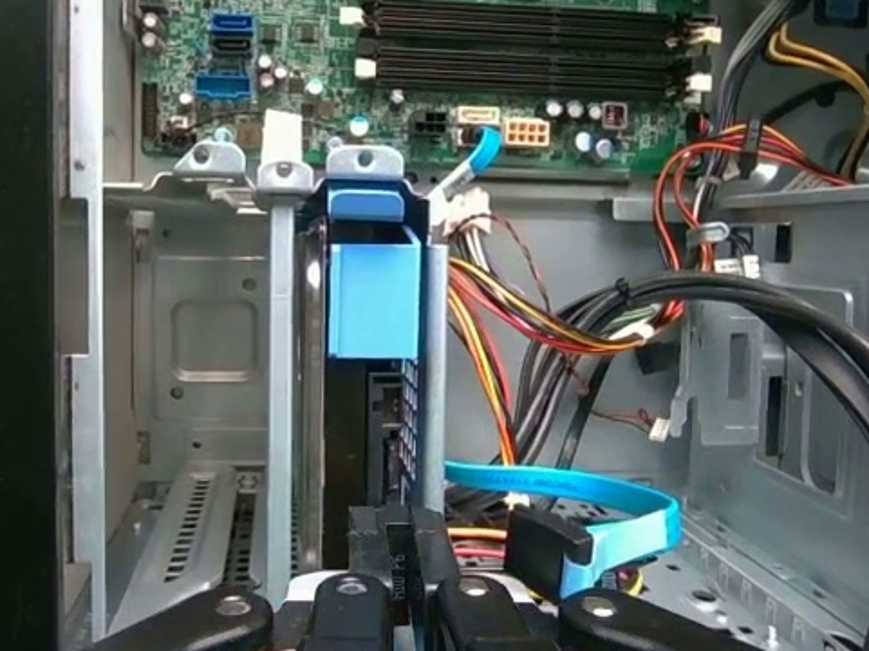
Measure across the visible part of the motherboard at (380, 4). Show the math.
Physical size: about 24.8 cm
Endpoints: (138, 4), (709, 4)
Size in the image = 709 - 138 = 571 px
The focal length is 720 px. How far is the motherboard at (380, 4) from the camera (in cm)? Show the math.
Depth = focal length * physical size / size in the image = 720 * 24.8 / 571 = 31.3 cm
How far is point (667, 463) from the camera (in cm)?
34.6
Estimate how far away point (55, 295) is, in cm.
14.3
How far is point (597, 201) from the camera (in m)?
0.331
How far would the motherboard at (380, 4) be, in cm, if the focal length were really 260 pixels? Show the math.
Depth = focal length * physical size / size in the image = 260 * 24.8 / 571 = 11.3 cm
